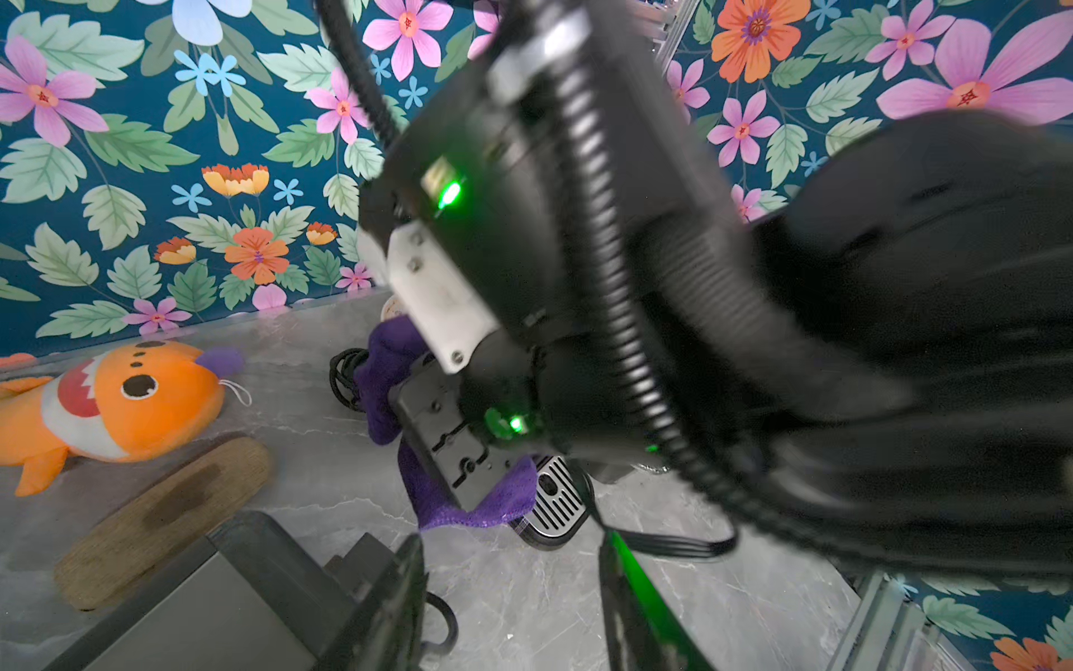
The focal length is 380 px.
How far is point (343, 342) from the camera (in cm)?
53.9
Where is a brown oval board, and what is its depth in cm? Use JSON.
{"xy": [151, 529], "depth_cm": 32.5}
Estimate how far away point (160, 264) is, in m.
0.44
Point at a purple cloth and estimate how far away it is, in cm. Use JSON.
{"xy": [397, 345], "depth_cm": 23.2}
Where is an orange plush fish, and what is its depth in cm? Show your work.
Position in the image: (128, 406)
Edges: (104, 354), (135, 461)
Apparent size = √((135 − 104)² + (461 − 354)²) = 111 px
Real size ≈ 9.6 cm
Distance = focal length × real size ÷ apparent size = 380 × 9.6 ÷ 111 = 32.9 cm
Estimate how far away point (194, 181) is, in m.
0.40
